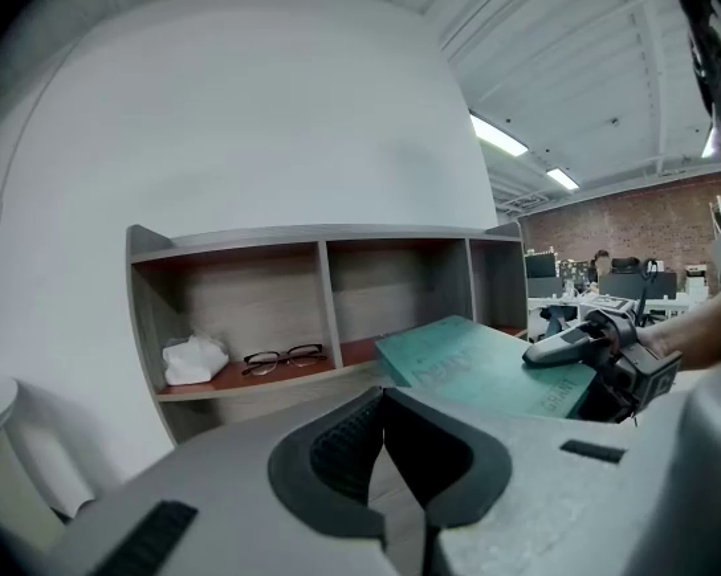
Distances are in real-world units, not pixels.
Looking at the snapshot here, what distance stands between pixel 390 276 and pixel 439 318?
0.182 meters

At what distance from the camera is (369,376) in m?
0.461

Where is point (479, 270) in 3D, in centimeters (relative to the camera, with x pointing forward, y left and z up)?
(57.7, -38.0, 5.8)

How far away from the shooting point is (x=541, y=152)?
199.4 cm

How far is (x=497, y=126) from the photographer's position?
50.24 inches

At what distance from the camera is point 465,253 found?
1.303ft

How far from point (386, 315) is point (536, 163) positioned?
3.786 m

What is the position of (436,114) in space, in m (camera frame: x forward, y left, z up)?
(0.542, -0.253, 0.615)

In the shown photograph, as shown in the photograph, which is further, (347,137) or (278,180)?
(347,137)

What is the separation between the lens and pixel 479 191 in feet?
1.941

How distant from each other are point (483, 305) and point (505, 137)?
195.1 cm

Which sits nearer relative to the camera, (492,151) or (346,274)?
(346,274)

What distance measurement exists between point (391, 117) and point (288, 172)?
0.361 meters

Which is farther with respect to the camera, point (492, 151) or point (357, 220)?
point (492, 151)

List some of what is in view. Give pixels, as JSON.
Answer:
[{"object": "book", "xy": [481, 368]}]

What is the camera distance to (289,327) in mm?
400

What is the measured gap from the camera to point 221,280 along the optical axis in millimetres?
360

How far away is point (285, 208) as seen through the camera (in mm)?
402
